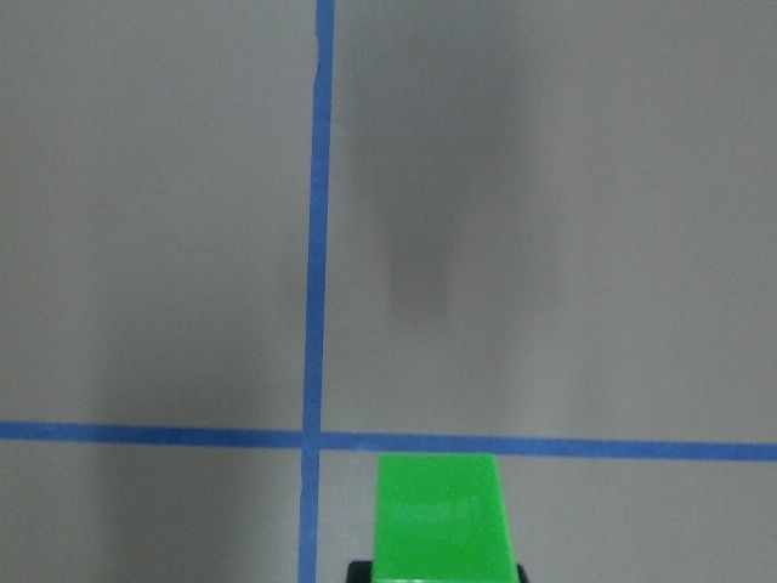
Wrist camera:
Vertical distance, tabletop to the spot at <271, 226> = 0 cm
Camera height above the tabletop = 32 cm
